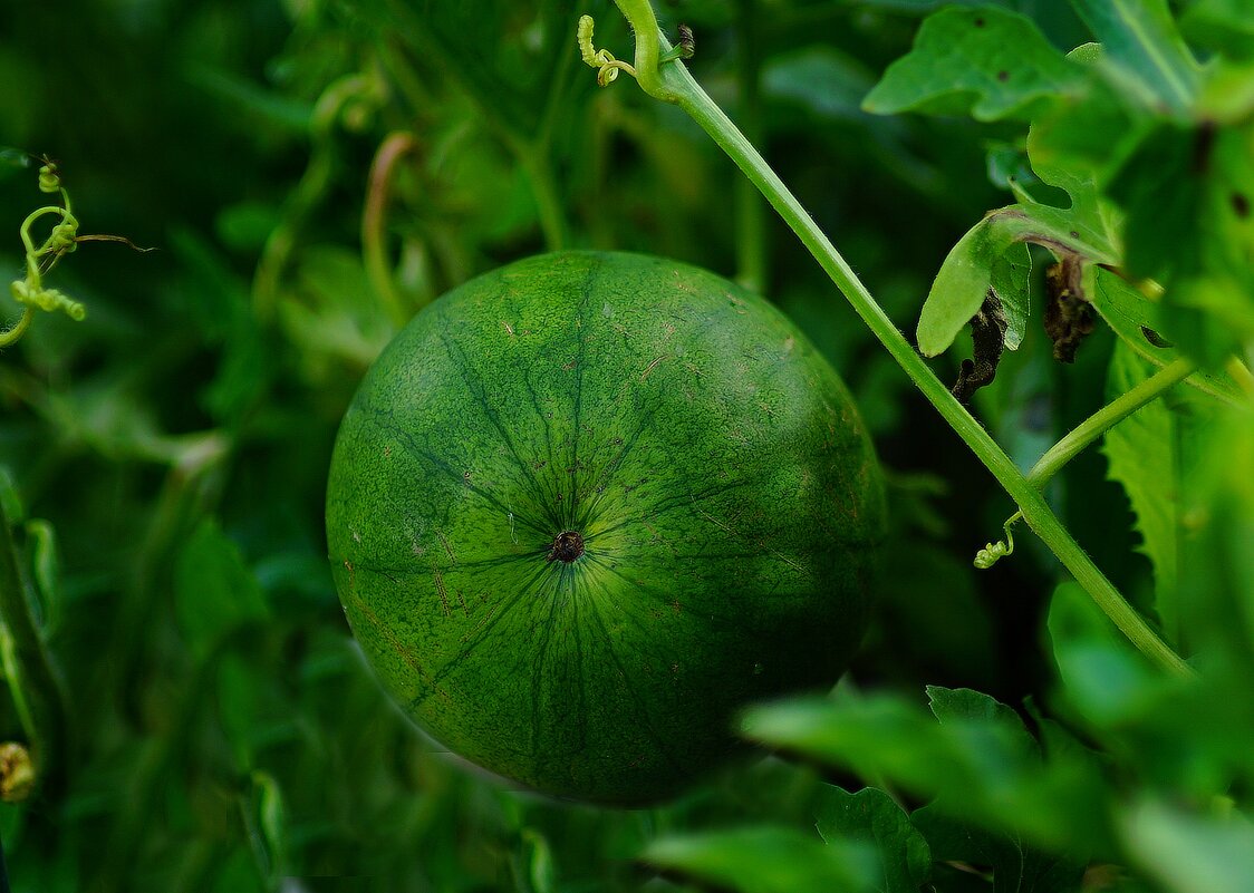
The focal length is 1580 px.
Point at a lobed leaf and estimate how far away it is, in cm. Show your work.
Position in the image: (1148, 473)
Opposite edges: (1122, 342), (1173, 628)
Apparent span = sqrt((1173 - 1122)^2 + (628 - 342)^2) = 291 px
Actual span ≈ 9.2 cm
Distance = focal length * actual span / apparent span = 1580 * 9.2 / 291 = 50.0 cm
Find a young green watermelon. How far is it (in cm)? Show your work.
Position in the image: (600, 518)
Opposite edges: (341, 594), (868, 447)
Apparent span = sqrt((868 - 341)^2 + (594 - 447)^2) = 547 px
Actual span ≈ 15.7 cm
Distance = focal length * actual span / apparent span = 1580 * 15.7 / 547 = 45.3 cm
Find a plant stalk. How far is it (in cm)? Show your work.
Position in the image: (379, 223)
Opposite edges: (389, 135), (389, 318)
Apparent span = 318 - 135 = 183 px
Actual span ≈ 7.4 cm
Distance = focal length * actual span / apparent span = 1580 * 7.4 / 183 = 63.9 cm
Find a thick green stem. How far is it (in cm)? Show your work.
Position in the image: (1106, 419)
Opposite edges: (1028, 478), (1187, 361)
Apparent span = sqrt((1187 - 1028)^2 + (478 - 361)^2) = 197 px
Actual span ≈ 5.4 cm
Distance = focal length * actual span / apparent span = 1580 * 5.4 / 197 = 43.3 cm
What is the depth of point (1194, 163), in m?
0.354
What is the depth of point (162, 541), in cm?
71.5
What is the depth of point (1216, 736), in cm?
31.4
